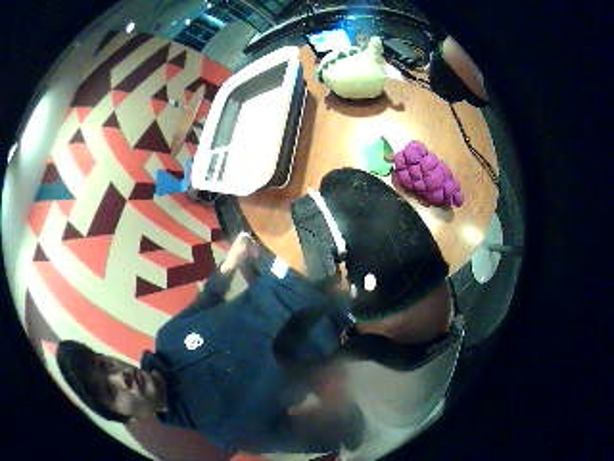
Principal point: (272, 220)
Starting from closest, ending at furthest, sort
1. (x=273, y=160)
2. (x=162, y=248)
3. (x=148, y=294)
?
(x=273, y=160) < (x=148, y=294) < (x=162, y=248)

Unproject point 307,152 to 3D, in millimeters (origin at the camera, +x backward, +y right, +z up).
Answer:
(-306, 78, 149)

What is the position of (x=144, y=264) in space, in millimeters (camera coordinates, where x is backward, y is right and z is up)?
(-1099, -1217, -419)

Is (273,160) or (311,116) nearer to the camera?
(273,160)

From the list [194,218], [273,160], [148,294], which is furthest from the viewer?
[194,218]

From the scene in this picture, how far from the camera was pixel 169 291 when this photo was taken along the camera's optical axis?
104.6 centimetres

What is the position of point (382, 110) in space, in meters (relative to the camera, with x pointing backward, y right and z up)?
(-0.204, 0.218, 0.218)

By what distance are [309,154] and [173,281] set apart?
1.504 meters

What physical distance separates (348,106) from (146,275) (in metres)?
1.676

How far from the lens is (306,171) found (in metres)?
0.306

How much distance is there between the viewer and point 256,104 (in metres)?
0.395

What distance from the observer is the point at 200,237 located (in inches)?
75.95

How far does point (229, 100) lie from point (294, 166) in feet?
1.157

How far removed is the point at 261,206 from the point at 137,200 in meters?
2.164

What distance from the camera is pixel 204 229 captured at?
209.7 centimetres

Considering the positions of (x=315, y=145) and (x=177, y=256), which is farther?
(x=177, y=256)

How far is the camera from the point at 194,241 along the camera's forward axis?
5.945ft

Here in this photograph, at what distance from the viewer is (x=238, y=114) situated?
17.24 inches

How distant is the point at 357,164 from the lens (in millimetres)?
244

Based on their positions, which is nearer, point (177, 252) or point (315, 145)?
point (315, 145)

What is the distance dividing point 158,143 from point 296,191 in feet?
9.107

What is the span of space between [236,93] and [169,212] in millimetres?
2017

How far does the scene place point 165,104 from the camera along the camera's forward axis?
179.0 centimetres
